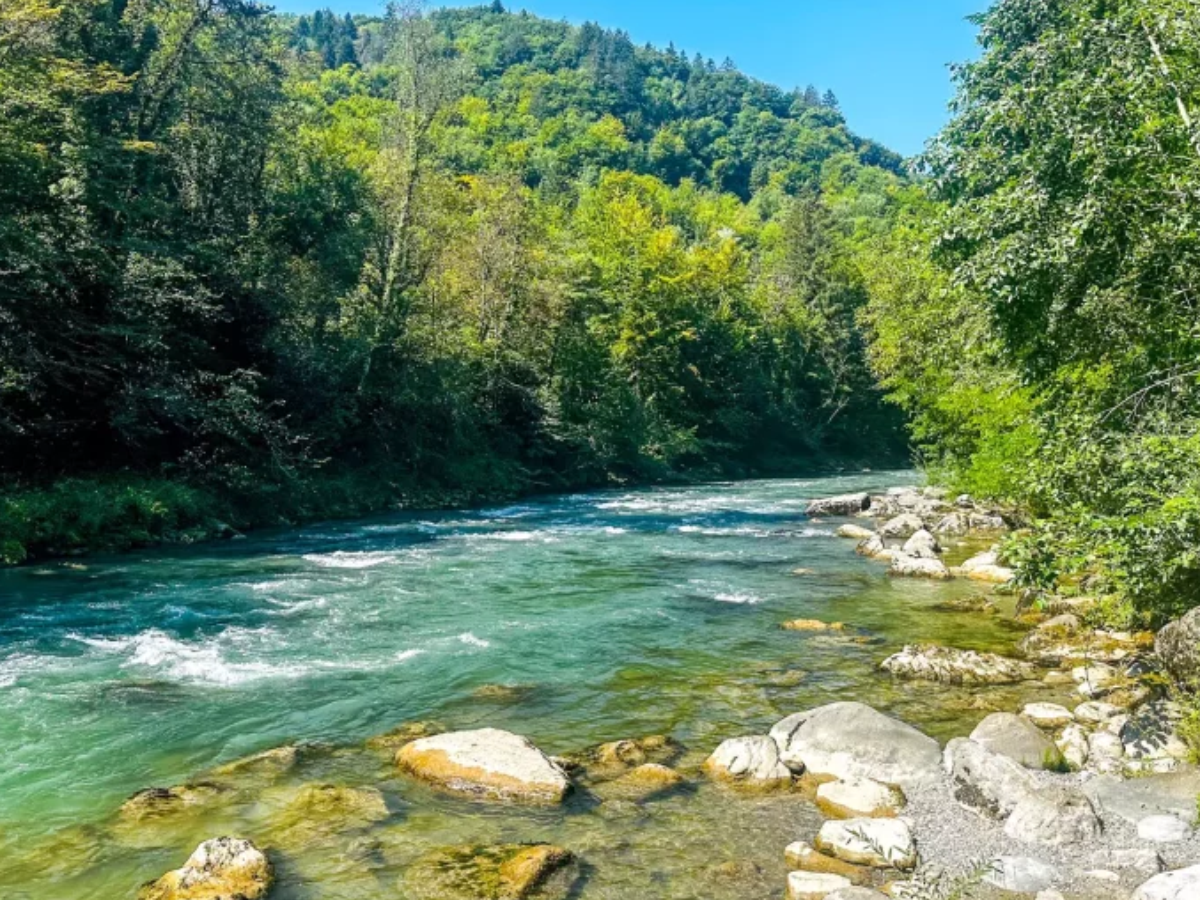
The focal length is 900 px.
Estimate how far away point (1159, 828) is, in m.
5.973
